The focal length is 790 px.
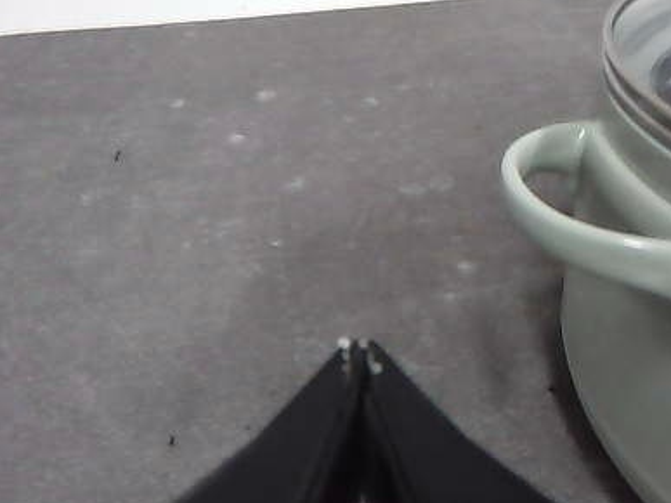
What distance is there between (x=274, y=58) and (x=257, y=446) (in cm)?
57.9

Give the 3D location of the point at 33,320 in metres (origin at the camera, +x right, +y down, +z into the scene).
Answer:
(-0.141, 0.032, 0.378)

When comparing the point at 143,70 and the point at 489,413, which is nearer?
the point at 489,413

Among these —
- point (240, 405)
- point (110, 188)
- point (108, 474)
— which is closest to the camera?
point (108, 474)

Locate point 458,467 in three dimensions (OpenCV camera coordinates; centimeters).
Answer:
(1.4, 2.4, 9.0)

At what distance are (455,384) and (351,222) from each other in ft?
0.44

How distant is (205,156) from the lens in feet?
1.65

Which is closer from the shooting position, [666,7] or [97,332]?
[666,7]

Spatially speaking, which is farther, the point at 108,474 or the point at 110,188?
the point at 110,188

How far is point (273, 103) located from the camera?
565 mm

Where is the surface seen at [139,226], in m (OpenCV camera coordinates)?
(-0.108, -0.014, 0.440)

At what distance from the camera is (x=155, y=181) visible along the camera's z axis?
481 mm

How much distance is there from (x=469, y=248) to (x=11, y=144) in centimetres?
33.2

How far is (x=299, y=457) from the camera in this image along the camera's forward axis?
93 mm

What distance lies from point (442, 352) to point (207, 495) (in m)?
0.25

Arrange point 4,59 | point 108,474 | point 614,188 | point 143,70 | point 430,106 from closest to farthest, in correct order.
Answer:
point 614,188 < point 108,474 < point 430,106 < point 143,70 < point 4,59

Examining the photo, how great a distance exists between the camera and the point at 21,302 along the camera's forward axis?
1.277 ft

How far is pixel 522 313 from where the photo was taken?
0.35 m

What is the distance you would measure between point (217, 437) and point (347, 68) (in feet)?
1.23

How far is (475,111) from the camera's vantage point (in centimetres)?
52.2

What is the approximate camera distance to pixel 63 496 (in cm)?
29.0

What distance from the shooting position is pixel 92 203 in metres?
0.47

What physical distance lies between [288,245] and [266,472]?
12.75 inches
